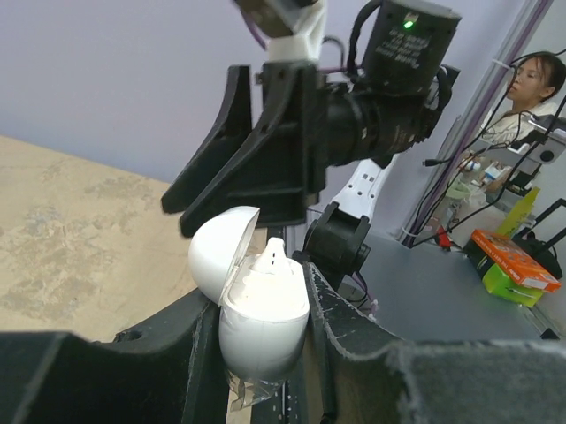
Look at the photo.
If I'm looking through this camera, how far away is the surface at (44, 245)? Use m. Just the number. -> 0.46
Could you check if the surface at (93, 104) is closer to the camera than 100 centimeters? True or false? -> true
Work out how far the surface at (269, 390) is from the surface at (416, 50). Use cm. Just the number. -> 23
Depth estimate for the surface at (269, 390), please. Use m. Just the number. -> 0.10
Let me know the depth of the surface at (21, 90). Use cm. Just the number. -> 68
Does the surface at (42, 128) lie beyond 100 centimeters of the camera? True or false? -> false
